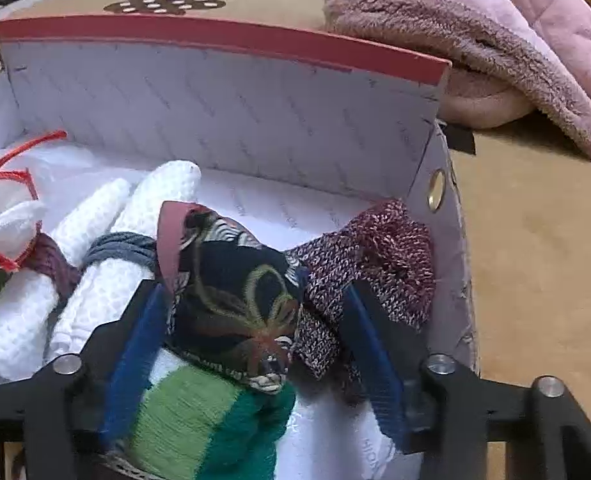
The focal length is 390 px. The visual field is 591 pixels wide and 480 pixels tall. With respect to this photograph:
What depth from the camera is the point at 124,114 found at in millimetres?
209

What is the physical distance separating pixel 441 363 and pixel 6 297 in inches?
5.40

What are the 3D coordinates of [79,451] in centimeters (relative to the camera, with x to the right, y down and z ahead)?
(-3.7, 4.0, 5.6)

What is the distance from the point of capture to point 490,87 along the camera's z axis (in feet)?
0.90

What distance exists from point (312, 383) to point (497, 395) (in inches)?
2.98

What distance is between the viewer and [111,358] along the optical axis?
0.08 metres

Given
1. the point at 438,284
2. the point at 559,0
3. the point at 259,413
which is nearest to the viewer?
the point at 259,413

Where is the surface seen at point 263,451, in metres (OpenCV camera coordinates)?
(-0.008, 0.061, 0.101)

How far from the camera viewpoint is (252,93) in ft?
0.60

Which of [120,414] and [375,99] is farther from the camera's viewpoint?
[375,99]

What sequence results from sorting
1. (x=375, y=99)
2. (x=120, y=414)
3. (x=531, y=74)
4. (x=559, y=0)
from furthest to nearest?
(x=559, y=0), (x=531, y=74), (x=375, y=99), (x=120, y=414)

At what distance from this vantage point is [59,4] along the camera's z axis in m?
0.55

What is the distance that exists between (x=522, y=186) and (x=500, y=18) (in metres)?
0.14

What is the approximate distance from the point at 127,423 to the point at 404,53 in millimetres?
164

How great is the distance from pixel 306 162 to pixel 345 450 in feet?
0.47

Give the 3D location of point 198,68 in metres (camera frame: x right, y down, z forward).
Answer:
(-0.048, -0.085, 0.180)

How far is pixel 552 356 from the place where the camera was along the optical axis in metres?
0.15

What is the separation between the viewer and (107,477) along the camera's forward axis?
10.5 centimetres

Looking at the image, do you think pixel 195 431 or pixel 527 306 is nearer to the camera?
pixel 195 431

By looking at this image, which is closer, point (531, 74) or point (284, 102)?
point (284, 102)

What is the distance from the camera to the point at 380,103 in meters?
0.17

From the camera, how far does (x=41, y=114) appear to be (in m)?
0.22

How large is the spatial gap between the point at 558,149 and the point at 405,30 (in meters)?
0.17
